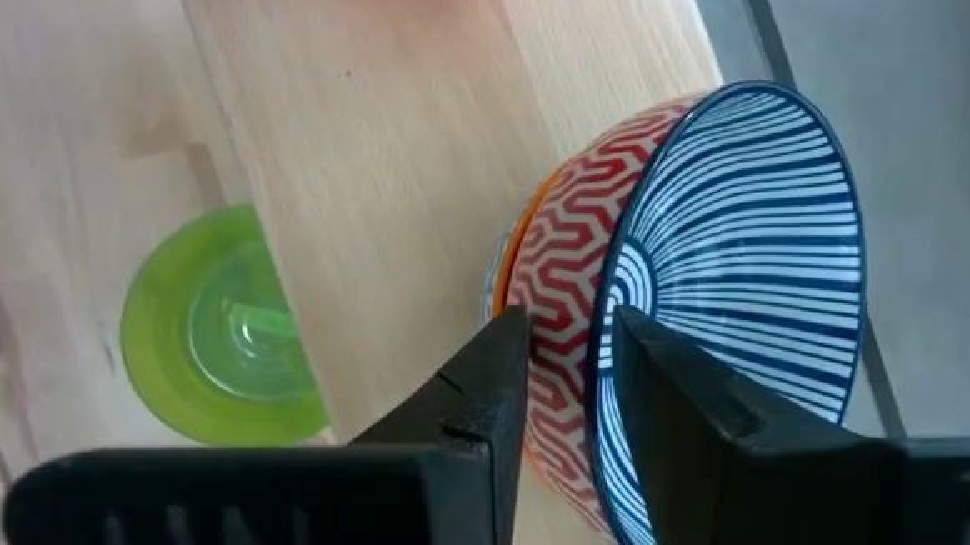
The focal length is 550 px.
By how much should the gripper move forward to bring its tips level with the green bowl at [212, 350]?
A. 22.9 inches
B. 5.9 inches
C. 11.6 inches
B
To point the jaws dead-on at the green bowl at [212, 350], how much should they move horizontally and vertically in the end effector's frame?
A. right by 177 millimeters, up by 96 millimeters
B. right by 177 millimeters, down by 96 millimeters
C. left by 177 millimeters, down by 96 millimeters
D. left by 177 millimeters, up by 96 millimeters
C
